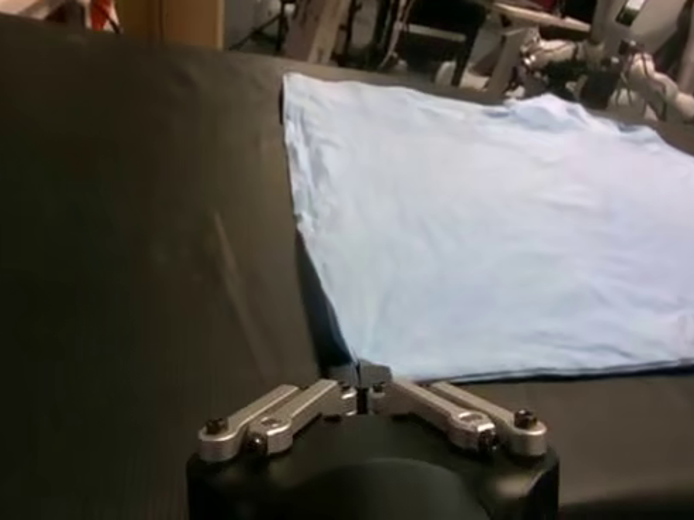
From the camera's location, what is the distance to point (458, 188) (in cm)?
41.5

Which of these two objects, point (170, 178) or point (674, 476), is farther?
point (170, 178)

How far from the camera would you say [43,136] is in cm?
34.7

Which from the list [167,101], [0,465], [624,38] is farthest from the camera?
[624,38]

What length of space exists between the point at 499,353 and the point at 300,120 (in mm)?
299

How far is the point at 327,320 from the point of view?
26.5 centimetres

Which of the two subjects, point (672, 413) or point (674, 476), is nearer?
point (674, 476)

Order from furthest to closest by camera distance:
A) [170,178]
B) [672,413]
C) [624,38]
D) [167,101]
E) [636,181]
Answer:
1. [624,38]
2. [636,181]
3. [167,101]
4. [170,178]
5. [672,413]

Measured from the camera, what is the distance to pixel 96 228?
11.11 inches

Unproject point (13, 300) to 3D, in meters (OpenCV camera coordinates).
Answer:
(-0.168, 0.020, 0.229)

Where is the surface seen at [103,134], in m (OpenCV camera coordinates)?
(-0.195, -0.100, 0.367)

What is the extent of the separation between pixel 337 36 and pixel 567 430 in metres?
2.592

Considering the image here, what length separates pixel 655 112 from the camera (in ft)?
5.870

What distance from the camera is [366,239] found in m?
0.329

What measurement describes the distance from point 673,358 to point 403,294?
0.585 ft

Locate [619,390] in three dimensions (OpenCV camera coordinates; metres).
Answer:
(0.160, 0.076, 0.273)

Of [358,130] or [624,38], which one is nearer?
[358,130]

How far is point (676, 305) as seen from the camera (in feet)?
1.142

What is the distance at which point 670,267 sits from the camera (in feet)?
1.281

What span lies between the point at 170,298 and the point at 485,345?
18.1 cm

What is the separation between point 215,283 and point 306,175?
0.471 feet

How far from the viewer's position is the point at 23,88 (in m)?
0.398

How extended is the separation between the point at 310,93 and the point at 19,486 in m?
0.441
